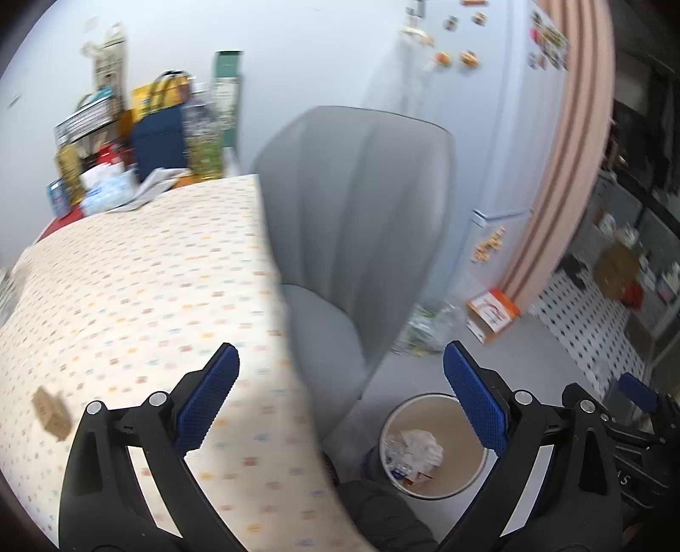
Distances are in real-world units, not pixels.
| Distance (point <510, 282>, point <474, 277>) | 362 mm |
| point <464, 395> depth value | 85 mm |
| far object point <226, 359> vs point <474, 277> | point <474, 277> |
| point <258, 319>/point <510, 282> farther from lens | point <510, 282> |
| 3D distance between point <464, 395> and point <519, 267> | 1344 mm |
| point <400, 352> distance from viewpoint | 1038 mm |
